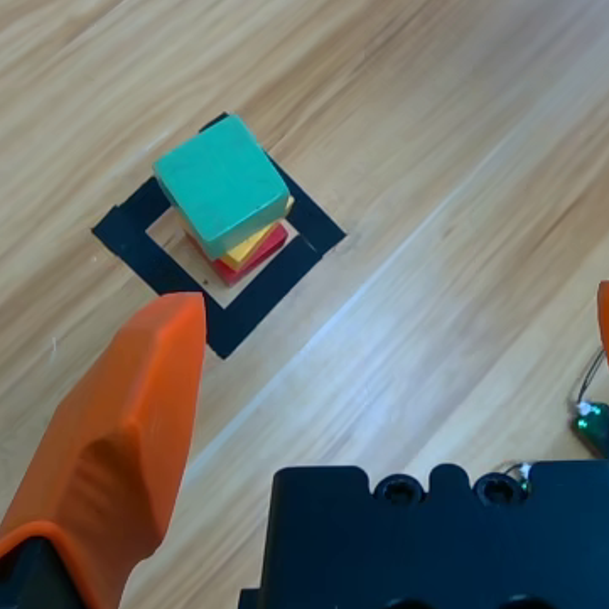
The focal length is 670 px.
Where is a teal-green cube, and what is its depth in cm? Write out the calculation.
Position in the image: (220, 177)
Endpoints: (193, 138), (253, 232)
Size in the image = sqrt((253 - 193)**2 + (232 - 138)**2) = 112 px
True size ~ 4.9 cm
Distance = focal length * true size / size in the image = 670 * 4.9 / 112 = 29.3 cm
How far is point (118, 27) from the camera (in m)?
0.384
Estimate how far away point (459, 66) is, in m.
0.424
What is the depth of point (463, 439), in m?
0.394
